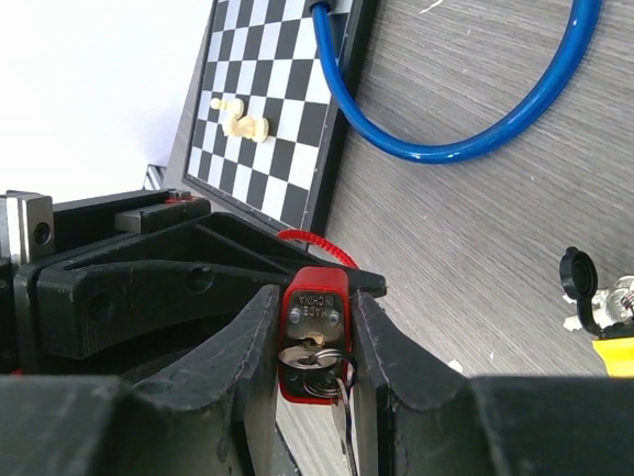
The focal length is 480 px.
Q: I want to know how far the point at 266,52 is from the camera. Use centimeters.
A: roughly 47.2 cm
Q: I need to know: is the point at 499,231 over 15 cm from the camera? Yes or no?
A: yes
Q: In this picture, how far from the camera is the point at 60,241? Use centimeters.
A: roughly 14.8 cm
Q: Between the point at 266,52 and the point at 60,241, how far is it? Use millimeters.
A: roughly 374 mm
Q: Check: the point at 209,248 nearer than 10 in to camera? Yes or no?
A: yes
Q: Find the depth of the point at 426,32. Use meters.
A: roughly 0.329 m
